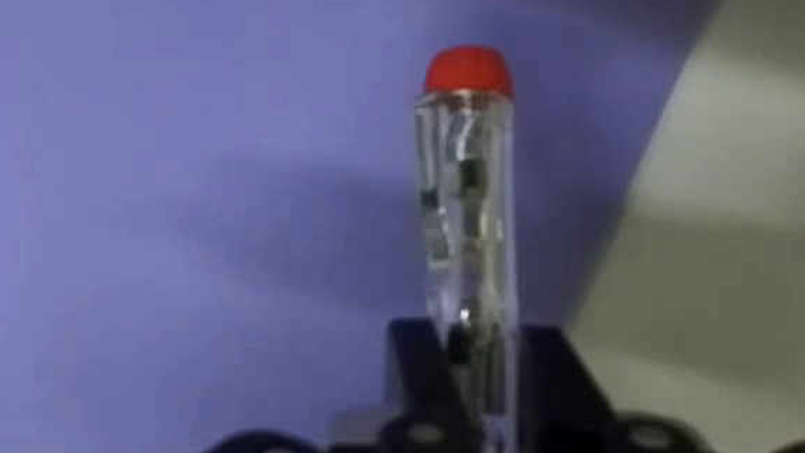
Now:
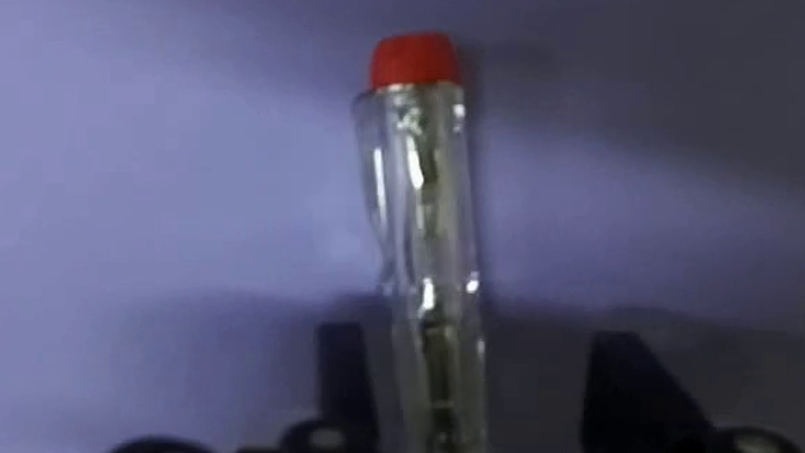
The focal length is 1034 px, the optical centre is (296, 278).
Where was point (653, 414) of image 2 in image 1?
on the gripper
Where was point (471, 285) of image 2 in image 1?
moved
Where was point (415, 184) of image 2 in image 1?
moved
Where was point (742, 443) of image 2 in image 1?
on the gripper
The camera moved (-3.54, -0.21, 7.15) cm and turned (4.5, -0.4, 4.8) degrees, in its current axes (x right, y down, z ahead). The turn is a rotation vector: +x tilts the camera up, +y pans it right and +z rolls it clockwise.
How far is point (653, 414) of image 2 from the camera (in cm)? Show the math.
Match in image 1: it moves with the camera, so can't triangulate
Estimated depth ~ 14.0 cm
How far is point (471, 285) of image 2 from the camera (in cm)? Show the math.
Match in image 1: it moved, so can't triangulate
Estimated depth ~ 18.1 cm
